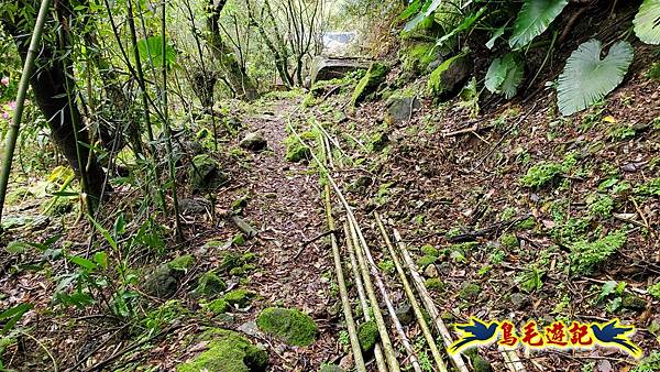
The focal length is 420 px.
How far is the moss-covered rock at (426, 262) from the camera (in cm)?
236.3
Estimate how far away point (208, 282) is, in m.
2.41
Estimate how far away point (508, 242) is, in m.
2.25
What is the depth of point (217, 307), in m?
2.23
